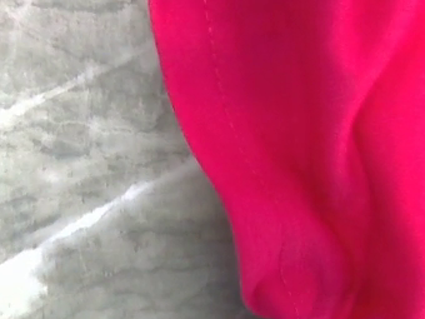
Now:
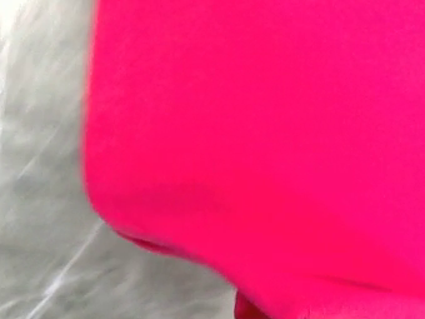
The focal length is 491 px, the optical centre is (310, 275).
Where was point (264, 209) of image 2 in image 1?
out of view
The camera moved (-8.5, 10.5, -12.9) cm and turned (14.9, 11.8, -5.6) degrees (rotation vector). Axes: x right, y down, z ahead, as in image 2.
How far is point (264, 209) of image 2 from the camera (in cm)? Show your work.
In image 1: out of view, so can't triangulate
Estimated depth ≈ 23.7 cm
